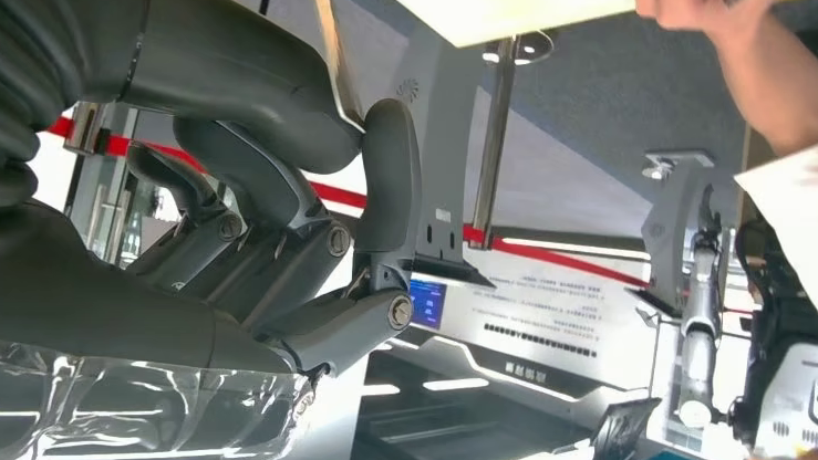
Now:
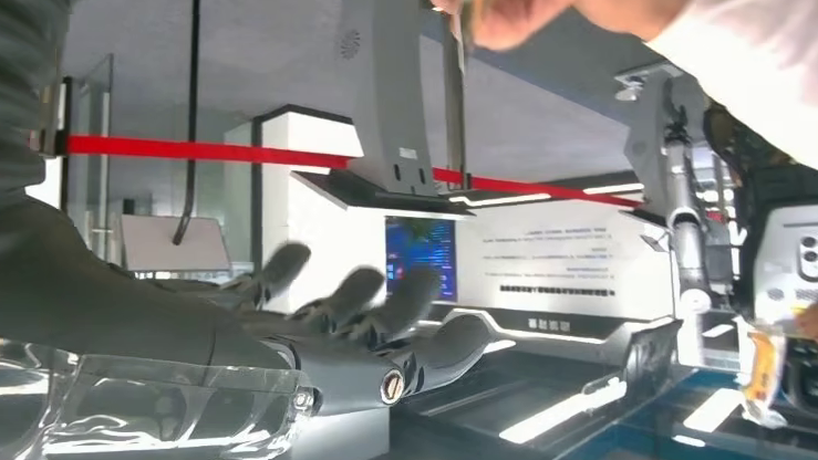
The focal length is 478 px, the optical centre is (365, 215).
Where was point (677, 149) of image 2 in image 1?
[707, 258]
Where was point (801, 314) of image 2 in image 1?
[803, 456]
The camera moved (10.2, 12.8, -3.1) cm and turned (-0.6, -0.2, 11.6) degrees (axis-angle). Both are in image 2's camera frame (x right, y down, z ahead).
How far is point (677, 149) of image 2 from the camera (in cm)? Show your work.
In image 1: (707, 258)
Lens distortion: small
Without the rotation = (707, 258) rotated by (0.6, 0.2, -11.6) degrees = (711, 183)
Shift in x = 711 - 677 = 34 px
Pixels from centre = 711 - 365 = 346 px
Depth = (focal length × move right - pixels from centre × move ahead) / shift = (478 × 10.2 - 346 × (-3.1)) / 34 = (4875.6 - (-1072.6)) / 34 = 5948.2 / 34 = 174.9 cm
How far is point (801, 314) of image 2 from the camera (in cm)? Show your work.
In image 1: (803, 456)
Lens distortion: small
Without the rotation = (803, 456) rotated by (0.6, 0.2, -11.6) degrees = (843, 358)
Shift in y = 358 - 314 = 44 px
Pixels from centre = 358 - 215 = 143 px
Depth = (focal length × move down - pixels from centre × move ahead) / shift = (478 × 12.8 - 143 × (-3.1)) / 44 = (6118.4 - (-443.3)) / 44 = 6561.7 / 44 = 149.1 cm
